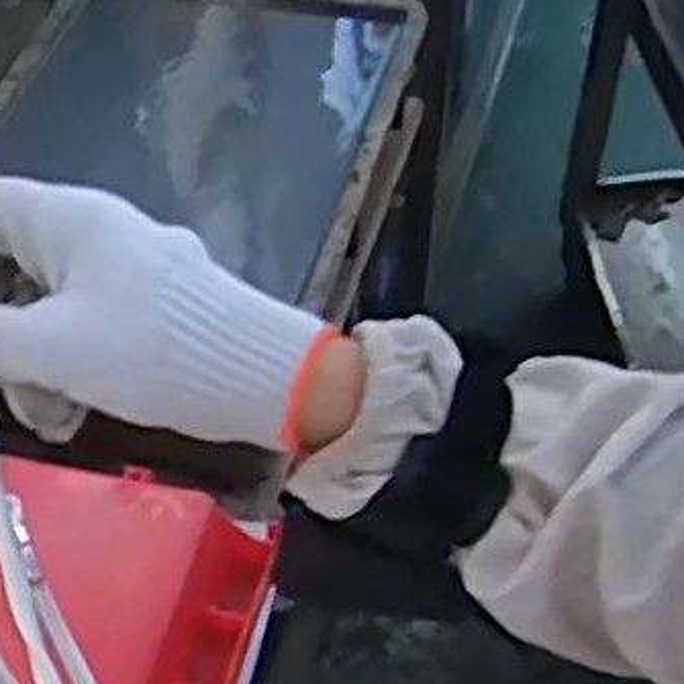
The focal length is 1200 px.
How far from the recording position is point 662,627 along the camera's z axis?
1.250 ft

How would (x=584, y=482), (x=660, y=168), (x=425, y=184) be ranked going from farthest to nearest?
(x=660, y=168), (x=425, y=184), (x=584, y=482)

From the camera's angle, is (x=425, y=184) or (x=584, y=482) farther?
(x=425, y=184)

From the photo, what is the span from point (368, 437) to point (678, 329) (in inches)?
63.33

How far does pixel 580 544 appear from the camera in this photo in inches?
15.21

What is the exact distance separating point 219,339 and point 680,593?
0.533ft

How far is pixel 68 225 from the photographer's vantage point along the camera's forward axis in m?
0.38

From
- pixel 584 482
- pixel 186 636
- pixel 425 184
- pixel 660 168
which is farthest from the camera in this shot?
pixel 660 168

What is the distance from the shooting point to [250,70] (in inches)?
40.50

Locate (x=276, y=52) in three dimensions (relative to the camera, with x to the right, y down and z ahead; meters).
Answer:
(-0.056, -0.238, 1.019)

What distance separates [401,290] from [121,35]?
63.9cm

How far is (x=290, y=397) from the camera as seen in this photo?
1.230 feet

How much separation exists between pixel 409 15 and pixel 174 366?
0.66 m

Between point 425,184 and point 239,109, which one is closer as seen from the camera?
point 239,109

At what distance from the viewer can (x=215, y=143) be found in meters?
1.07

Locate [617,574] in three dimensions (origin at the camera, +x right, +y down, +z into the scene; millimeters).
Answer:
(84, 72, 377)

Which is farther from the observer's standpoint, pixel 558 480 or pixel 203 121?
pixel 203 121

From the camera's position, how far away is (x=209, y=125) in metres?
1.06

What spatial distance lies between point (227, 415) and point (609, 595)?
0.13 metres

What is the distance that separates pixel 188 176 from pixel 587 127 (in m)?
0.99

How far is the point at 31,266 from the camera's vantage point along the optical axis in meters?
0.39

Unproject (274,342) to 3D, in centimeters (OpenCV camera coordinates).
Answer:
(-2.2, 0.0, 37.9)

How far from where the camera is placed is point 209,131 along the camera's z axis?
3.492 ft
